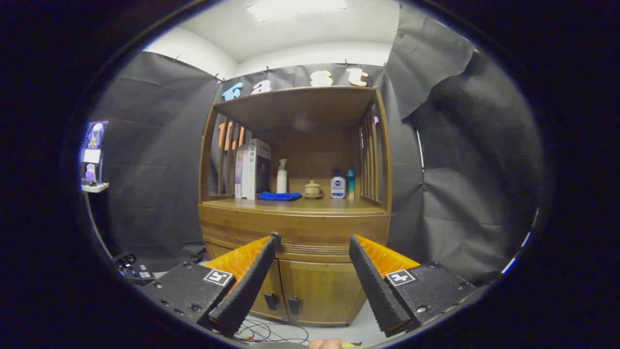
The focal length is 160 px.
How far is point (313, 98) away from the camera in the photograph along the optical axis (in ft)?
1.438

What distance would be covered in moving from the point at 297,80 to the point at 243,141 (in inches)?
32.89

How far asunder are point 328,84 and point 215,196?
1143 millimetres

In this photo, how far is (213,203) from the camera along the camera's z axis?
1.381ft

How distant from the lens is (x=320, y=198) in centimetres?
65.7

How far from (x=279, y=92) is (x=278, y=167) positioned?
42.5cm

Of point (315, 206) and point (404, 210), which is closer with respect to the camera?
point (315, 206)

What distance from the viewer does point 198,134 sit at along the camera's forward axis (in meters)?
1.065

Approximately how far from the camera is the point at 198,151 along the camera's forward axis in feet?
3.568

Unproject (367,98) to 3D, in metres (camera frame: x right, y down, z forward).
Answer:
(0.169, -0.286, 0.417)

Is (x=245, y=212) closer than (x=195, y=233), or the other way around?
(x=245, y=212)

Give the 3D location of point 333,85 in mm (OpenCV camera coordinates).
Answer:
(151, -814, 1000)

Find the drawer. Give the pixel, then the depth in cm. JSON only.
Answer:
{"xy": [293, 226], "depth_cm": 35.3}

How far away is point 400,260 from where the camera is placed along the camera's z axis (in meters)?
0.083

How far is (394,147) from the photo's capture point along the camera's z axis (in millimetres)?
942

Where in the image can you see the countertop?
(295,205)

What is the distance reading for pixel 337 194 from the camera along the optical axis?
0.672 m

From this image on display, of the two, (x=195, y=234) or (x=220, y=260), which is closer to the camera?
(x=220, y=260)

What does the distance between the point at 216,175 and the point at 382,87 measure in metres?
1.659
